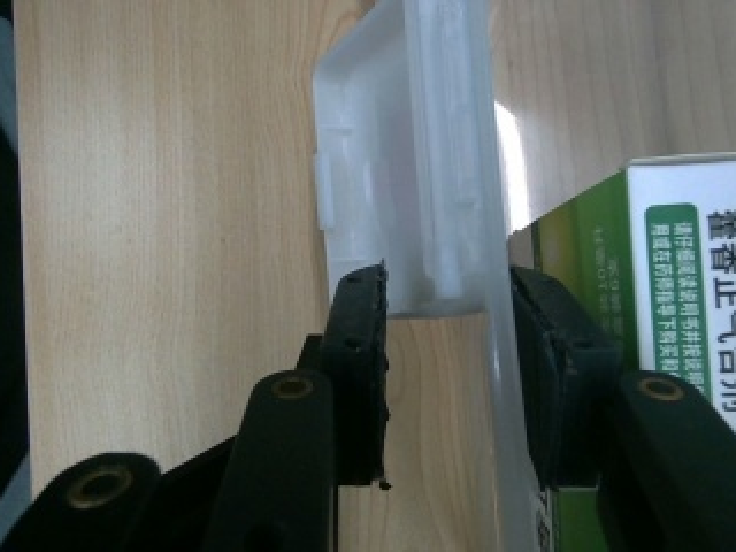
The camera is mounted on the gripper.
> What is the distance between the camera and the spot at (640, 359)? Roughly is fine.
3 in
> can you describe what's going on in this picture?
a black gripper is reaching over a light wood-grain surface, with its jaws on either side of one wall of a translucent plastic container. a green and white carton with chinese writing sits on the right.
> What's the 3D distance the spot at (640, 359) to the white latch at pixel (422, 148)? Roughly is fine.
2 in
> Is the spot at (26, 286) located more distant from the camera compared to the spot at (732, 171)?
yes
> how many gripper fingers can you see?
two fingers
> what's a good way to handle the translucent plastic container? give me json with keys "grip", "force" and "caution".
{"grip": "pinch the thin upright wall between the jaws", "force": "gentle", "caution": "avoid bumping the carton next to it"}
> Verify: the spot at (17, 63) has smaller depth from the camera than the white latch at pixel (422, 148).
no
